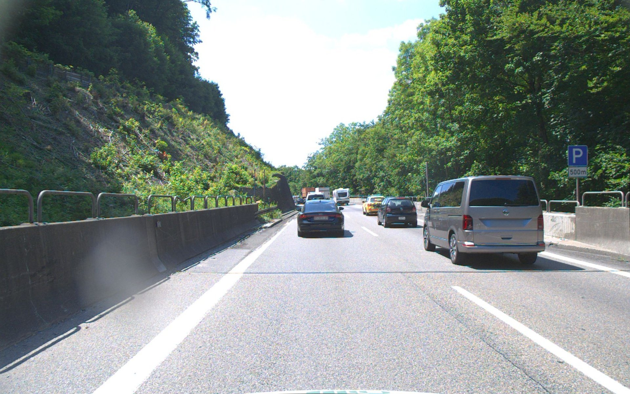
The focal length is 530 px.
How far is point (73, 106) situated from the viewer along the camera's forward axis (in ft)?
125

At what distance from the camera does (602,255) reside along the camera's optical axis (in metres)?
13.7

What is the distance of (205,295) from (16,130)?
2531cm

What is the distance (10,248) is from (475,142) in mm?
36066

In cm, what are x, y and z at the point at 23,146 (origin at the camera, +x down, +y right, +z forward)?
(-226, -1502, 2686)

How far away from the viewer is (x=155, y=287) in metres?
9.04

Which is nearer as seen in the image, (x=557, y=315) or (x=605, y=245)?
(x=557, y=315)

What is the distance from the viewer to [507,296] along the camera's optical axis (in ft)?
27.3

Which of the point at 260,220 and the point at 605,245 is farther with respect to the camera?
the point at 260,220

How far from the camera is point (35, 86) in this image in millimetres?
37811

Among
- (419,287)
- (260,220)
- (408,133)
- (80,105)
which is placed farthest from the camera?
(408,133)

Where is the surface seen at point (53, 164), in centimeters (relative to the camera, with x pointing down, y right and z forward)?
(-143, -1355, 2695)

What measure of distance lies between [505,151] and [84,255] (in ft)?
110

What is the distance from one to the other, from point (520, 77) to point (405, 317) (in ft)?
90.1

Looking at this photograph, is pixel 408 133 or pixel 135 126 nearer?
pixel 135 126

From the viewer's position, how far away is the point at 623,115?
21.2m

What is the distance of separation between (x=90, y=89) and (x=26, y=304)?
149 feet

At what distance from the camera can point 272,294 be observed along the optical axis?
850cm

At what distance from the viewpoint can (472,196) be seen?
36.4ft

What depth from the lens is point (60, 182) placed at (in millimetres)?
24785

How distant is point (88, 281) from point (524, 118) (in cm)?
2647

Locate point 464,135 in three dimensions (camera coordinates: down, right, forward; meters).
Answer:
(-4.35, 11.23, 41.14)

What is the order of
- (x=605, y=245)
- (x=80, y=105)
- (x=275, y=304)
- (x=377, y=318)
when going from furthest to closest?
1. (x=80, y=105)
2. (x=605, y=245)
3. (x=275, y=304)
4. (x=377, y=318)
